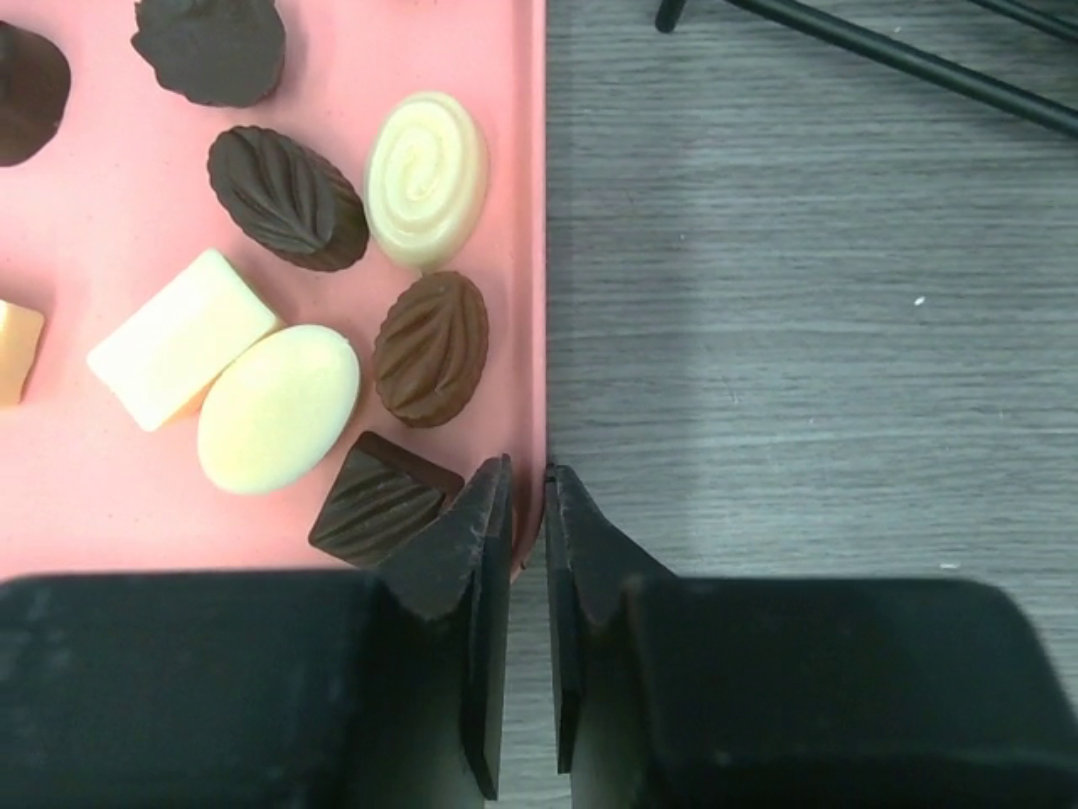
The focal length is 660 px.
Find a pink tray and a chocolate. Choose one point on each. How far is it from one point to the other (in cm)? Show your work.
Pink tray: at (110, 211), depth ~ 14.8 cm
Chocolate: at (278, 189), depth ~ 13.5 cm
Difference in the image plane ~ 4.3 cm
Depth difference = 14.8 - 13.5 = 1.3 cm
Straight-line distance = sqrt(difference in the image plane**2 + depth difference**2) = sqrt(4.3**2 + 1.3**2) = 4.5 cm
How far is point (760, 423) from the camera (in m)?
0.157
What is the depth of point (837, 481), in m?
0.158
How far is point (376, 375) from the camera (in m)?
0.140
